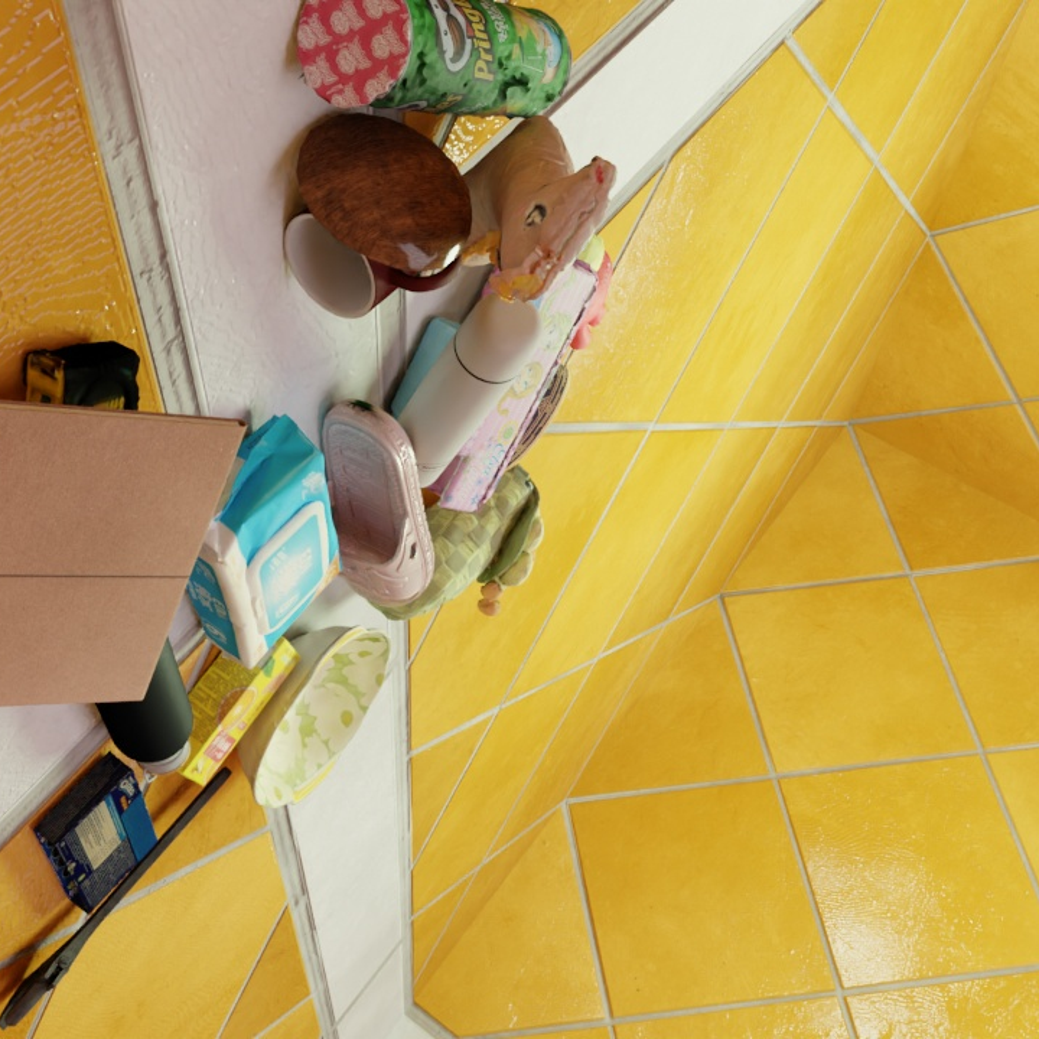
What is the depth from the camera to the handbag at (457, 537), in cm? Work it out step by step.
Opposite edges: (380, 607), (543, 528)
Actual span parallel to the image plane ≈ 16.9 cm
Apparent span = √((543 - 380)² + (607 - 528)²) = 181 px
Focal length ≈ 1320 px
Distance = focal length · actual span / apparent span = 1320 · 16.9 / 181 = 123.2 cm
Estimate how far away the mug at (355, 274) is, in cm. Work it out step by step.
Opposite edges: (283, 230), (448, 282)
Actual span parallel to the image plane ≈ 10.7 cm
Apparent span = √((448 - 283)² + (282 - 230)²) = 173 px
Distance = focal length · actual span / apparent span = 1320 · 10.7 / 173 = 81.6 cm
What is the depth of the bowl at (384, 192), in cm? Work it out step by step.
Opposite edges: (297, 192), (468, 192)
Actual span parallel to the image plane ≈ 10.0 cm
Apparent span = 468 - 297 = 171 px
Distance = focal length · actual span / apparent span = 1320 · 10.0 / 171 = 77.2 cm
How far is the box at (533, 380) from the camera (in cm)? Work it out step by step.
Opposite edges: (592, 267), (449, 508)
Actual span parallel to the image plane ≈ 22.9 cm
Apparent span = √((592 - 449)² + (508 - 267)²) = 280 px
Distance = focal length · actual span / apparent span = 1320 · 22.9 / 280 = 108.0 cm
